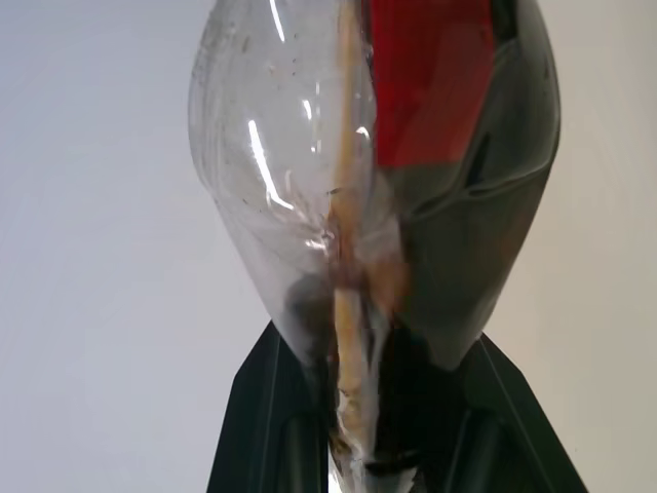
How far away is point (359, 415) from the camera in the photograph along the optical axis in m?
0.067

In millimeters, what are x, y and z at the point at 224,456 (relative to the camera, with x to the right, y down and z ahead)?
(-15, 30, 58)

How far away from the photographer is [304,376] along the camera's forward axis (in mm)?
66

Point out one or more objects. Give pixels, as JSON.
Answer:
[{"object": "red label", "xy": [430, 81]}]

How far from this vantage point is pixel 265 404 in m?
0.062

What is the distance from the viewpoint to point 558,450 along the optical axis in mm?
62

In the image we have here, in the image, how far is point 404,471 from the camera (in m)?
0.072

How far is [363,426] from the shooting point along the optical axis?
68 millimetres

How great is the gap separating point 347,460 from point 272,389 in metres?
0.023

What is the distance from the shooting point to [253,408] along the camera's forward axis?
6.2 centimetres

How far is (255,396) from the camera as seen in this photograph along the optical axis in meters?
0.064

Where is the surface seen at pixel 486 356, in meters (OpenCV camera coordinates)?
(0.028, 0.020, 0.073)
